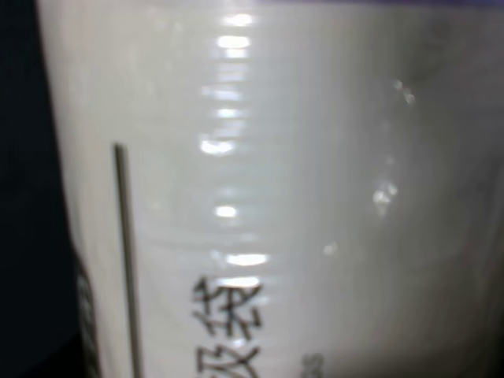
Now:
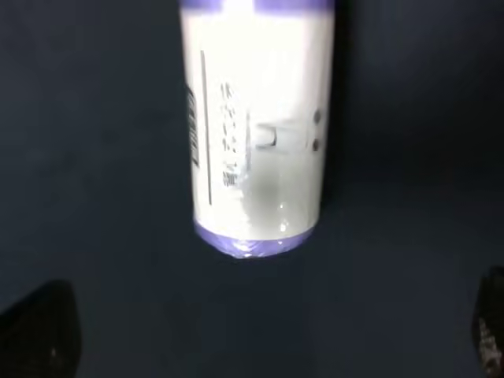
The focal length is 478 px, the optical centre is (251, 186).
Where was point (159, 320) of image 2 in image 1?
out of view
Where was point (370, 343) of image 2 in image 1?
out of view
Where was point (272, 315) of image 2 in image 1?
out of view
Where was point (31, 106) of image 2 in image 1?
out of view
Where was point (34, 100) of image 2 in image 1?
out of view
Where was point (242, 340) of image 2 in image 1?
out of view
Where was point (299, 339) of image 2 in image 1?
out of view
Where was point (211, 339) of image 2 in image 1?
out of view
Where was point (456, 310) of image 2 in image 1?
out of view
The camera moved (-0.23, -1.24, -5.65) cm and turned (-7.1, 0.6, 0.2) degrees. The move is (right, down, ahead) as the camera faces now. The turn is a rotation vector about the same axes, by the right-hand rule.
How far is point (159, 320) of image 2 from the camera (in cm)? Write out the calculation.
Match in image 1: out of view, so can't triangulate
Estimated depth ≈ 31.9 cm
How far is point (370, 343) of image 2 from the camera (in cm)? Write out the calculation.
Match in image 1: out of view, so can't triangulate
Estimated depth ≈ 33.0 cm
